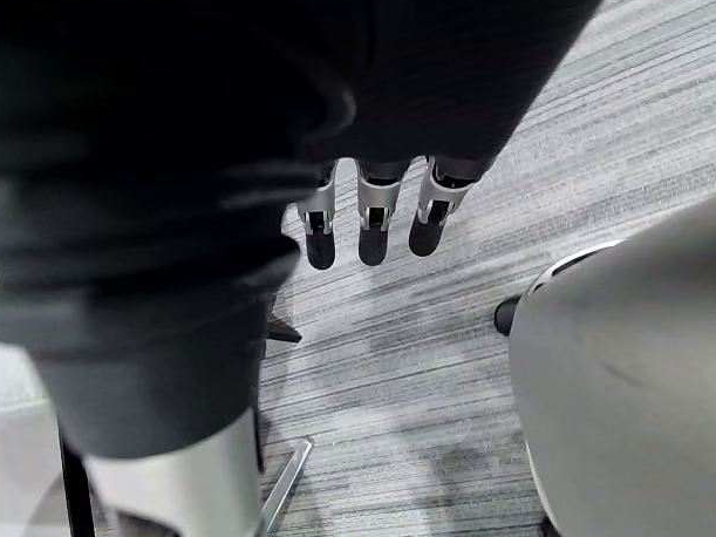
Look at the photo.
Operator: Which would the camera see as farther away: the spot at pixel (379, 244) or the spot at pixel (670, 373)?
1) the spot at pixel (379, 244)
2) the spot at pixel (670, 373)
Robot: 1) the spot at pixel (379, 244)
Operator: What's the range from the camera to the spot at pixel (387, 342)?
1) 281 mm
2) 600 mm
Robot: 2) 600 mm
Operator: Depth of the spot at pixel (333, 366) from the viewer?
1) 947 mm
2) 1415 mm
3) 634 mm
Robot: 3) 634 mm
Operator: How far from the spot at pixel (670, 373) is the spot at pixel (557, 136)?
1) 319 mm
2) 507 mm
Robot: 2) 507 mm
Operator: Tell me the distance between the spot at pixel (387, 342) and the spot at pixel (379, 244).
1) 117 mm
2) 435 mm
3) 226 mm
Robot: 2) 435 mm
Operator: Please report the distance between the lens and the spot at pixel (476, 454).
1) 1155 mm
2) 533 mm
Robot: 2) 533 mm
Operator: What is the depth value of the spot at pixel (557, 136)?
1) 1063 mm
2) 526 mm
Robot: 2) 526 mm
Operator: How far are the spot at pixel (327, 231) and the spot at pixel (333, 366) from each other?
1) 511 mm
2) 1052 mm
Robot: 1) 511 mm
